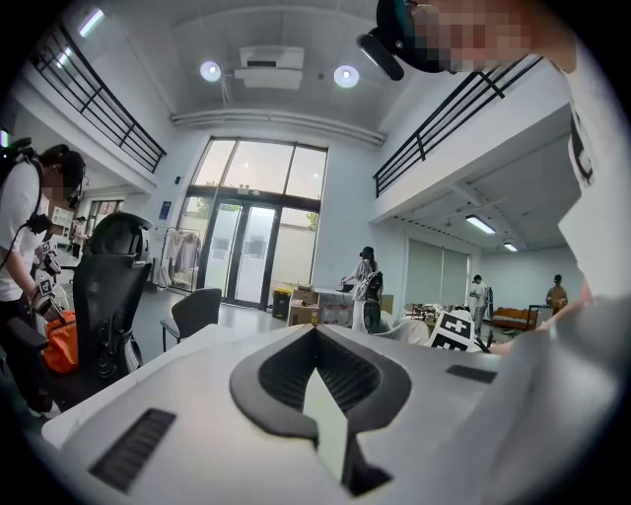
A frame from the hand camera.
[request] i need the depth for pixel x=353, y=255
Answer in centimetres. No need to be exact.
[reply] 338 centimetres
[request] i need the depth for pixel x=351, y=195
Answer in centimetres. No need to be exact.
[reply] 352 centimetres
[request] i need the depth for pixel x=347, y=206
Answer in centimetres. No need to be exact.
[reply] 348 centimetres
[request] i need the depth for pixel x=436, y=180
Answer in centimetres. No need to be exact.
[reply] 161 centimetres
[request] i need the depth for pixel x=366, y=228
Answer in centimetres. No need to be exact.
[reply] 349 centimetres
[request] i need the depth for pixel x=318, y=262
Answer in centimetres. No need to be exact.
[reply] 326 centimetres
